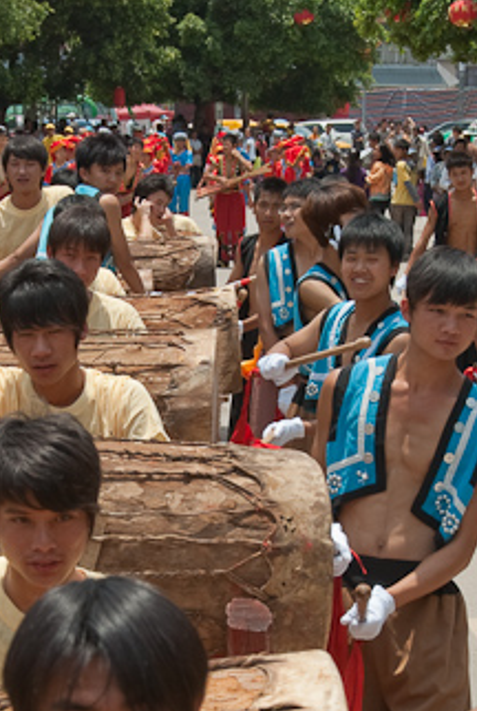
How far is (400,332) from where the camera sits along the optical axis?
6359 millimetres

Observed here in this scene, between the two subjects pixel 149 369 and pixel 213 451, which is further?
pixel 149 369

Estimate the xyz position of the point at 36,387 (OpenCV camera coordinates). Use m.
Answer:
(-0.53, 0.08, 5.02)

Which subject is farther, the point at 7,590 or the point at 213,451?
the point at 213,451

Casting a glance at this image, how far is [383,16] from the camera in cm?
2579

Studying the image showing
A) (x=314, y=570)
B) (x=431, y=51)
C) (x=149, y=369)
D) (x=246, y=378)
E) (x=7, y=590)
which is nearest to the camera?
(x=7, y=590)

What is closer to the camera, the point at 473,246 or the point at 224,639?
the point at 224,639

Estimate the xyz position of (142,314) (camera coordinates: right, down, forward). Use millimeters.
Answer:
(-401, -170, 7953)

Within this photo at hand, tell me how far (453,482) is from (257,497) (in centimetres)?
52

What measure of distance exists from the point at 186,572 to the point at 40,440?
56.2 inches

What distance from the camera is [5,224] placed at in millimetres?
9086

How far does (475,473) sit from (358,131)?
4236 cm

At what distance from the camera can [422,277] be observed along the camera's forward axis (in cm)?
499

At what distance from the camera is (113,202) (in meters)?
8.85

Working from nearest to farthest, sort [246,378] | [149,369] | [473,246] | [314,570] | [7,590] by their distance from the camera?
[7,590]
[314,570]
[149,369]
[246,378]
[473,246]

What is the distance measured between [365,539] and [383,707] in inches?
17.4

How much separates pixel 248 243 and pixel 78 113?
43.5m

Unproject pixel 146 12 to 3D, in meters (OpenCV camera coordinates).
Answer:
(-2.11, -7.83, 44.01)

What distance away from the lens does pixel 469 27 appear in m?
23.0

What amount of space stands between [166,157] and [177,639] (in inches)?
928

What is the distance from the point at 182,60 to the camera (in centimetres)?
5255

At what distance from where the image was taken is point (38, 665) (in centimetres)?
227

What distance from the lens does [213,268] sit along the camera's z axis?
13172 mm
